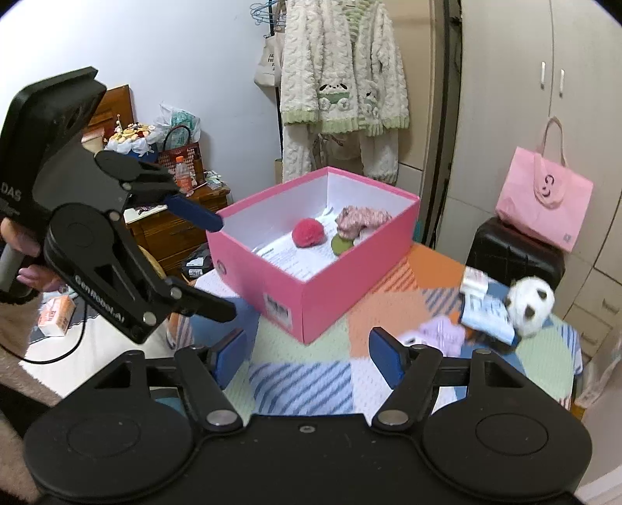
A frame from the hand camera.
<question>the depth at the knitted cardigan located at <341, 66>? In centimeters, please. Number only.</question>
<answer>83.8</answer>
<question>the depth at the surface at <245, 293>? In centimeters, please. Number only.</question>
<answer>39.6</answer>
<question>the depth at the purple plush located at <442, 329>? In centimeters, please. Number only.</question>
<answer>31.1</answer>
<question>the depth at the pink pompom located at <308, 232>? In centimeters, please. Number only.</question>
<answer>50.1</answer>
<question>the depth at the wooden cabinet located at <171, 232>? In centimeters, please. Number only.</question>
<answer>109.9</answer>
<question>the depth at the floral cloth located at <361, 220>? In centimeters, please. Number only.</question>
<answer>42.8</answer>
